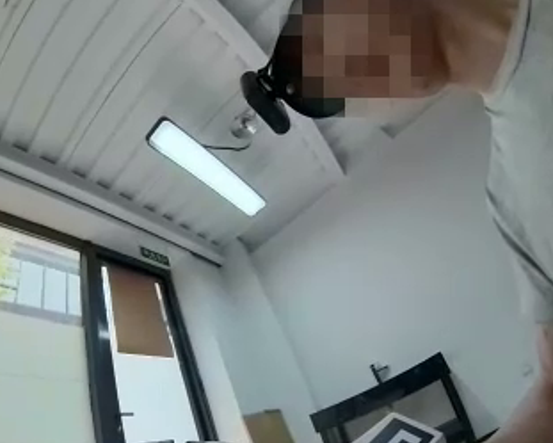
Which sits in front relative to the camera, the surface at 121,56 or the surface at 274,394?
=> The surface at 121,56.
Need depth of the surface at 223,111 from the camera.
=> About 6.8 ft.
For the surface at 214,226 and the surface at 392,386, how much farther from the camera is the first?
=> About 4.3 ft.
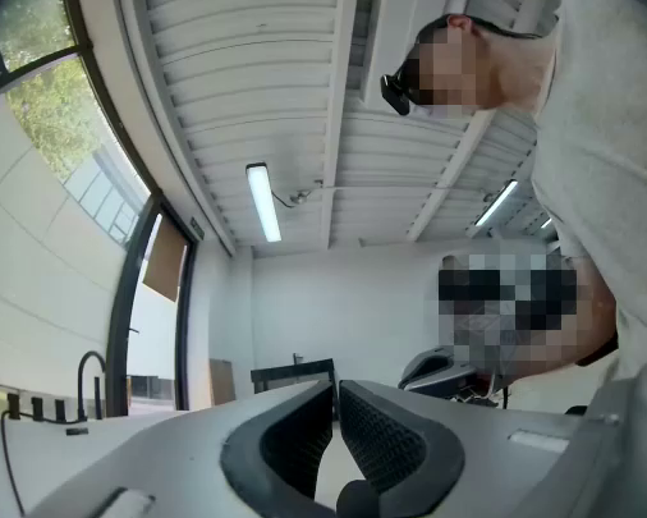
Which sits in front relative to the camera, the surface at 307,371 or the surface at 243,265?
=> The surface at 307,371.
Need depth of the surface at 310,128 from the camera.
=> About 5.9 ft.
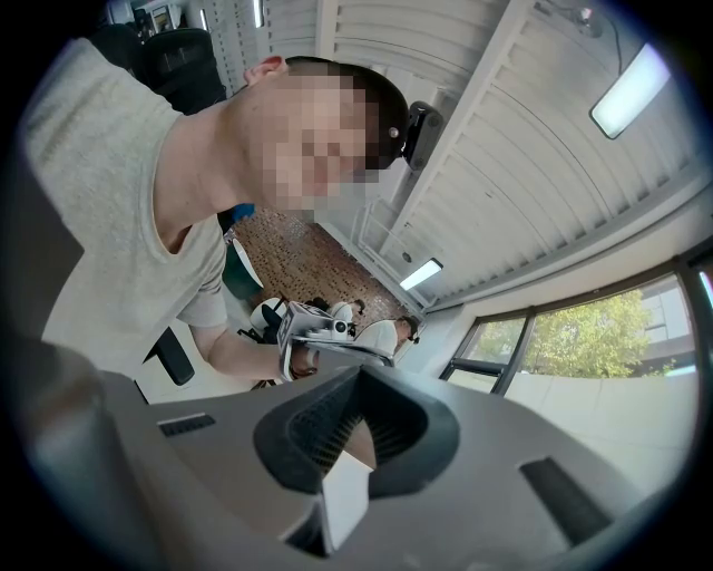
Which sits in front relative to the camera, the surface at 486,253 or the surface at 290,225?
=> The surface at 486,253.
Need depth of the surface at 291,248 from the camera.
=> About 12.4 ft.
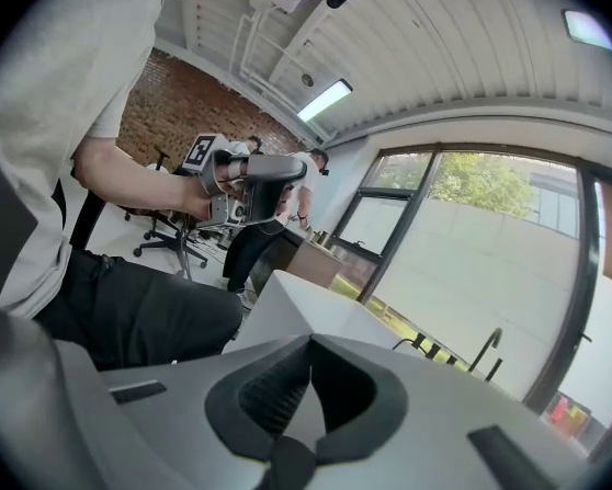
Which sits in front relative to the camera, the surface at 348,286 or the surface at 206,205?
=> The surface at 206,205.
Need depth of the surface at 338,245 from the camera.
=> About 7.1 ft.
